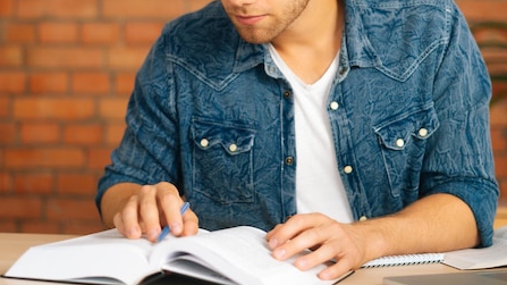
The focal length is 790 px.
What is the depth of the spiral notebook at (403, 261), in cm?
117.1
